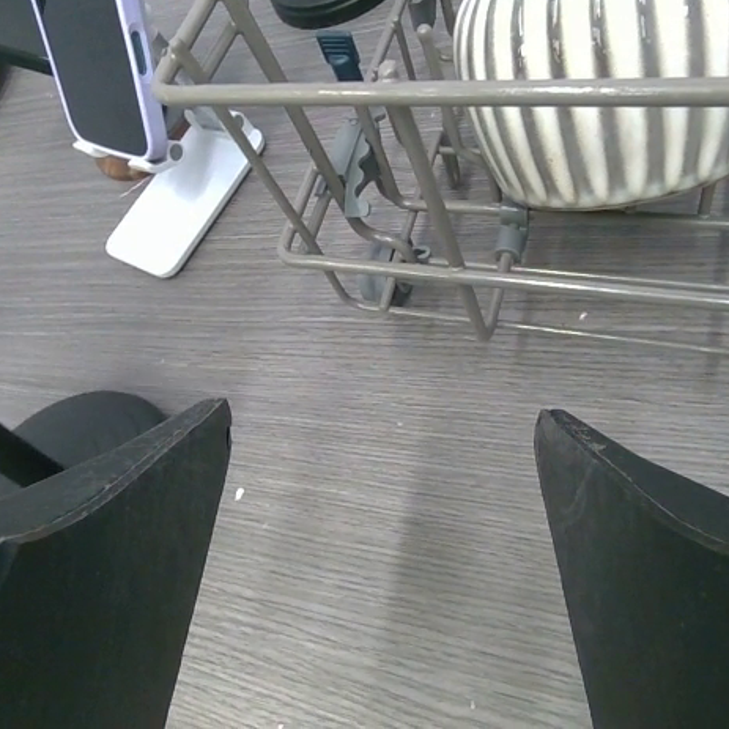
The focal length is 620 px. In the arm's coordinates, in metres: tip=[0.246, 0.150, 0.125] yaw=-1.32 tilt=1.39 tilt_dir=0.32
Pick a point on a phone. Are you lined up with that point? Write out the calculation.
Phone: at (90, 13)
Spot straight below the gripper: (486, 524)
Error right in the picture: about -0.145 m
Error up in the picture: about 0.222 m
Picture right, in the arm's axes = (cos(yaw), sin(yaw)) = (cos(-1.32), sin(-1.32)) = (0.248, -0.969)
Picture up, in the arm's axes = (-sin(yaw), cos(yaw)) = (0.969, 0.248)
Move = error right * picture right + error up * picture up = -0.145 * (0.248, -0.969) + 0.222 * (0.969, 0.248) = (0.179, 0.196) m
New position = tip + move = (0.246, 0.150) + (0.179, 0.196) = (0.425, 0.346) m
Distance to move = sqrt(0.179^2 + 0.196^2) = 0.265 m
Lined up (within 0.02 m)? 0.265 >= 0.02, so no
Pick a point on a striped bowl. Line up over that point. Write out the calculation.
Striped bowl: at (526, 27)
Spot straight below the gripper: (486, 524)
Error right in the picture: about 0.049 m
Error up in the picture: about 0.099 m
Picture right, in the arm's axes = (cos(yaw), sin(yaw)) = (cos(-1.32), sin(-1.32)) = (0.248, -0.969)
Picture up, in the arm's axes = (-sin(yaw), cos(yaw)) = (0.969, 0.248)
Move = error right * picture right + error up * picture up = 0.049 * (0.248, -0.969) + 0.099 * (0.969, 0.248) = (0.108, -0.023) m
New position = tip + move = (0.246, 0.150) + (0.108, -0.023) = (0.354, 0.127) m
Distance to move = sqrt(0.108^2 + (-0.023)^2) = 0.110 m
Already lined up (within 0.02 m)? 0.110 >= 0.02, so no
